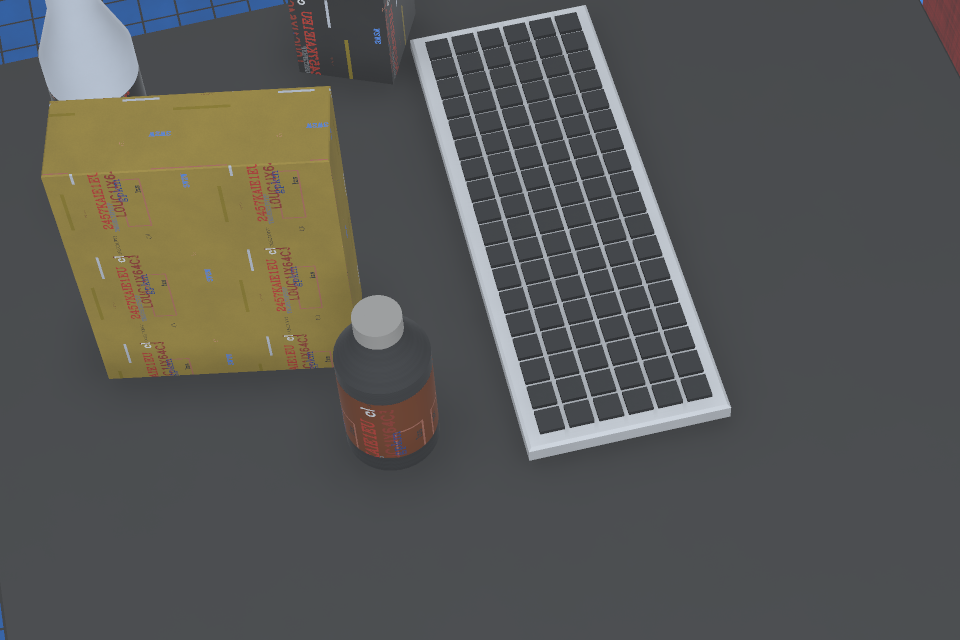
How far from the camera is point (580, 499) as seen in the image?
4.224ft

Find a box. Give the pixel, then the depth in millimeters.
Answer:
(205, 228), 1230 millimeters

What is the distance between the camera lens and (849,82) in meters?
1.47

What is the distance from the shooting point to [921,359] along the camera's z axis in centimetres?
133.6

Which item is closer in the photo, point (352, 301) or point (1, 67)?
point (352, 301)

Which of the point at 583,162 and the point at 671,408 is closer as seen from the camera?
the point at 671,408

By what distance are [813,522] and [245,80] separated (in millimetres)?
526

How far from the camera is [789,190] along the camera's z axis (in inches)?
55.91

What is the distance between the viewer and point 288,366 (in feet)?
4.43

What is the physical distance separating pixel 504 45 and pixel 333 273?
0.972 ft

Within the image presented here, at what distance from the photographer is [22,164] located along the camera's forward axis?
146.4 centimetres

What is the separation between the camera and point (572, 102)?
1.45 m

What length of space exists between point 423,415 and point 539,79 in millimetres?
309

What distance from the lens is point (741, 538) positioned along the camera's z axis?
1.27m

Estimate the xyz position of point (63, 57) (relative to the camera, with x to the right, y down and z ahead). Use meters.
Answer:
(-0.261, -0.164, 1.310)

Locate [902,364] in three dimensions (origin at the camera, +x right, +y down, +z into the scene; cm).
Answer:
(26.9, 2.8, 133.4)

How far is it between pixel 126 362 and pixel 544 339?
0.878 ft

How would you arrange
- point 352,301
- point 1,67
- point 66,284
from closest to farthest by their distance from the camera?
point 352,301, point 66,284, point 1,67
